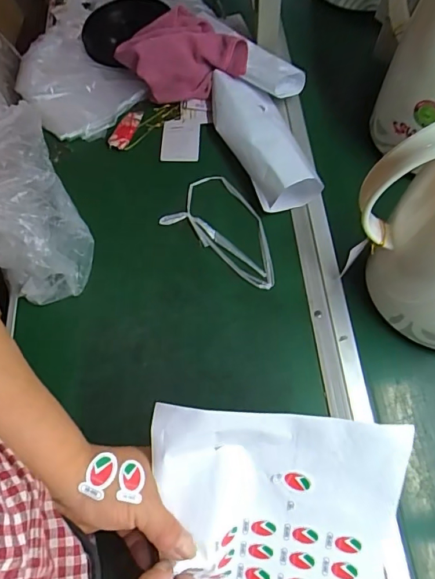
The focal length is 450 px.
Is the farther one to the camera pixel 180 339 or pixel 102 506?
pixel 180 339

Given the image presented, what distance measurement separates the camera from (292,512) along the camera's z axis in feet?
1.163

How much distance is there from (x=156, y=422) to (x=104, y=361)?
15.6 cm

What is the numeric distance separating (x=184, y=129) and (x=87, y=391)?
0.370 m

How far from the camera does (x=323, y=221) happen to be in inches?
21.20

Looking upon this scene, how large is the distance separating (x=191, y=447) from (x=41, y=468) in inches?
4.07

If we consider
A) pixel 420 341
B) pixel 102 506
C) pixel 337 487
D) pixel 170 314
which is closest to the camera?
pixel 102 506

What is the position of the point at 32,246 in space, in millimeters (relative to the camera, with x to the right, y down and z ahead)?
(-178, -42, 435)

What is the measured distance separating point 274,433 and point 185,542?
0.103 m

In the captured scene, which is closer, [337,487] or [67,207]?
[337,487]

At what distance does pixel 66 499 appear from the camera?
1.001 ft

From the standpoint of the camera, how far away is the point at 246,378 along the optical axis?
0.462 metres

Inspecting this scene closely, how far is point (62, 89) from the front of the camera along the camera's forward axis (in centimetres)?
64.2

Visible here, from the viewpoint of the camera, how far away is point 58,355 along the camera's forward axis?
0.473 meters

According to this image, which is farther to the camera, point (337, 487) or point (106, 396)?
point (106, 396)

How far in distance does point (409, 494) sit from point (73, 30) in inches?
30.07

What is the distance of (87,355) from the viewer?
1.556 ft

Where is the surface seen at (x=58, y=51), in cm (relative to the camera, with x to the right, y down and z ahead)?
(-24.1, -36.2, 68.3)

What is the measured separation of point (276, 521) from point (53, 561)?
0.169 metres

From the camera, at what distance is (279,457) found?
0.339 meters

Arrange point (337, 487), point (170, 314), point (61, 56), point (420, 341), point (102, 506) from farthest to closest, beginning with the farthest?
point (61, 56), point (170, 314), point (420, 341), point (337, 487), point (102, 506)

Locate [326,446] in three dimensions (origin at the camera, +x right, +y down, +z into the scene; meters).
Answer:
(0.079, 0.115, 0.328)

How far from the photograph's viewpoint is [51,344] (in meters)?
0.479
